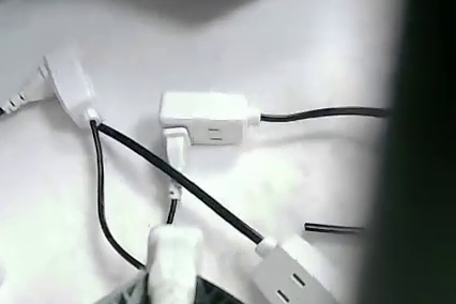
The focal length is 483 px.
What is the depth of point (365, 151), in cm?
23.4
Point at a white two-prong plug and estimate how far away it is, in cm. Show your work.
Pixel: (173, 251)
Edge pixels: (148, 288), (195, 292)
Span in pixels = √((195 − 148)² + (292 − 288)²) = 47 px
Real span ≈ 1.2 cm
Depth = focal length × real span / span in pixels = 483 × 1.2 / 47 = 12.3 cm
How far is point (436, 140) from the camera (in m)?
0.231
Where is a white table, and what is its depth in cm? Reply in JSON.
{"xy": [12, 182], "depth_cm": 25.6}
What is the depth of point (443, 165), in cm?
22.7
